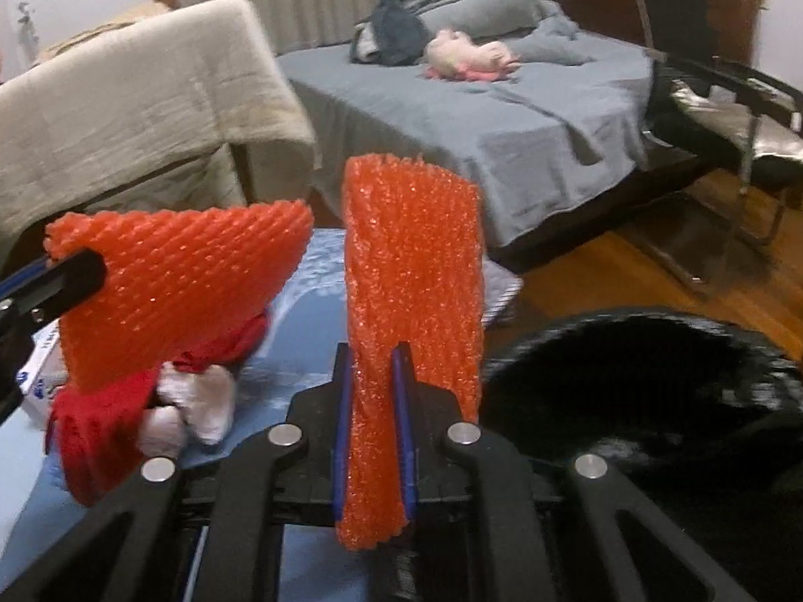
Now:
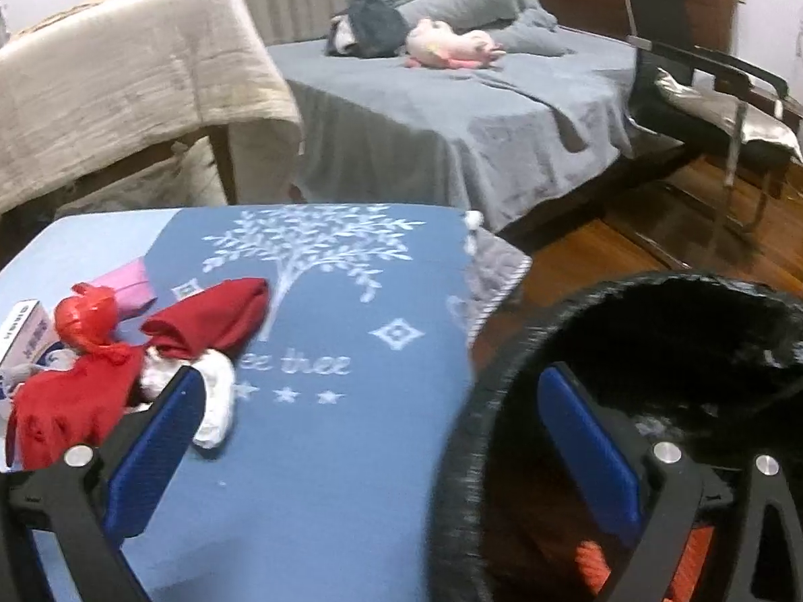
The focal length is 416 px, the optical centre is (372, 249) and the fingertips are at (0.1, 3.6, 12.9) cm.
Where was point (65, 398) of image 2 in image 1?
[97, 402]
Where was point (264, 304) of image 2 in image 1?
[263, 326]
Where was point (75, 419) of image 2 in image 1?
[105, 418]
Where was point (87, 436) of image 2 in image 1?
[114, 432]
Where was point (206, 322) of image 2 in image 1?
[210, 343]
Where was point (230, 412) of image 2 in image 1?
[230, 416]
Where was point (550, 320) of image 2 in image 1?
[506, 353]
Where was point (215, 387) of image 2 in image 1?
[217, 396]
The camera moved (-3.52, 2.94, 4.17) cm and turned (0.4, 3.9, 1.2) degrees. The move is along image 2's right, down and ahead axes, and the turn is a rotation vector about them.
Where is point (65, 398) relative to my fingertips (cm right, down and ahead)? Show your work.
Same point in image 1: (97, 402)
Lens distortion: too large to triangulate
Depth by eye: about 17.3 cm
Right of the camera: about -17.1 cm
Down from the camera: about 8.3 cm
From the fingertips = (right, down, depth) - fingertips = (-17.1, 8.3, 17.3) - (0.1, 3.6, 12.9) = (-17.2, 4.7, 4.4) cm
Between the fingers? no
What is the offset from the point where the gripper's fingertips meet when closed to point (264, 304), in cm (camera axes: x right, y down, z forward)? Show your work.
Same point in image 1: (263, 326)
Lens distortion: small
Corrected for the turn = (263, 326) rotated by (-0.4, -3.9, -1.2) degrees = (234, 333)
Parallax in x = 234 - 264 = -30 px
Pixels from centre = 234 - 372 = -138 px
Depth = (focal length * move right - pixels from centre * move ahead) / parallax = (416 * (-3.52) - (-138) * 4.17) / (-30) = (-1464.32 - (-575.46)) / (-30) = -888.86 / (-30) = 29.6 cm
Right of the camera: about -7.9 cm
Down from the camera: about 4.0 cm
From the fingertips = (right, down, depth) - fingertips = (-7.9, 4.0, 29.6) - (0.1, 3.6, 12.9) = (-8.0, 0.4, 16.7) cm
Between the fingers? no
